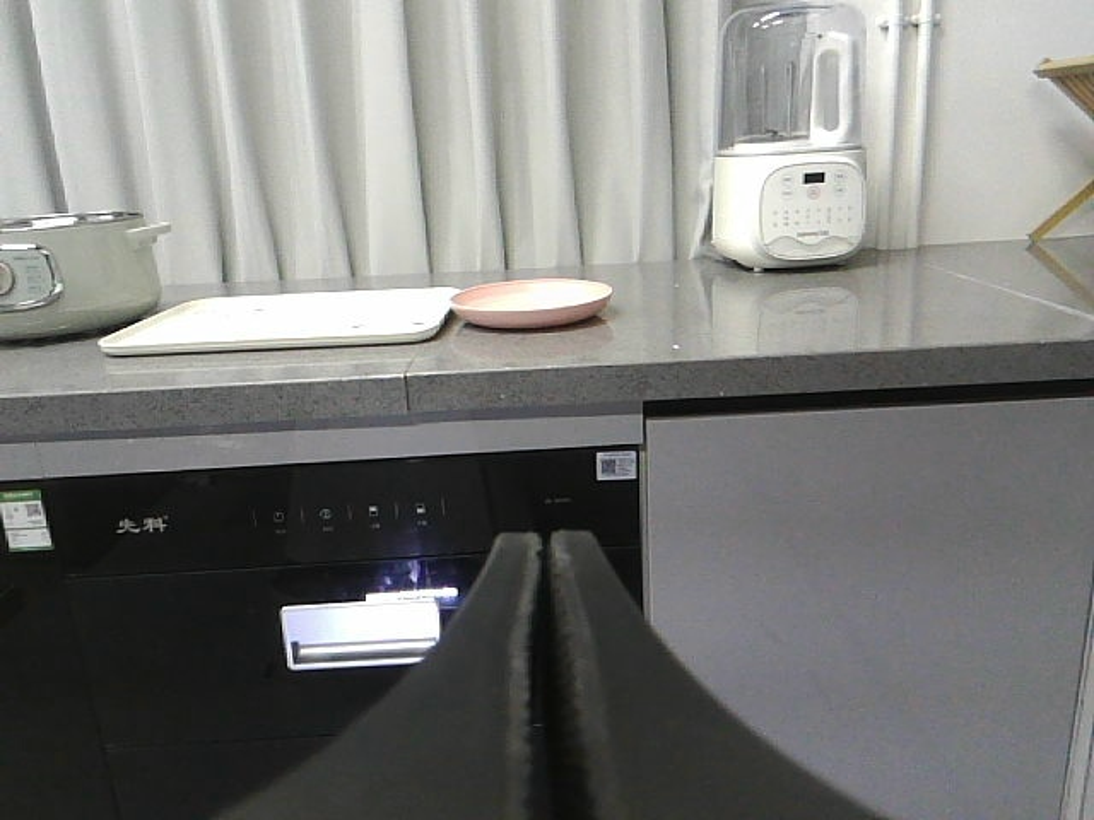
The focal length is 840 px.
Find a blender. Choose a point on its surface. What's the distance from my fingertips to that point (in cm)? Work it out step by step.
Where the fingertips would meet: at (545, 597), depth ≈ 12.0 cm
Blender: at (792, 158), depth ≈ 118.1 cm
Forward = object depth − fingertip depth = 118.1 − 12.0 = 106.1 cm
Right of the fingertips ≈ 34.4 cm
Down from the fingertips ≈ -34.9 cm
Distance = √(forward² + right² + down²) = √(106.1² + 34.4² + (-34.9)²) = 116.9 cm
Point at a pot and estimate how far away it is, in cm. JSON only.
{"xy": [77, 272], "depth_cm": 100.7}
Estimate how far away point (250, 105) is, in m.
1.357
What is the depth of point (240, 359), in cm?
90.1
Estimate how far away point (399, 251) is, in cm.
141.7
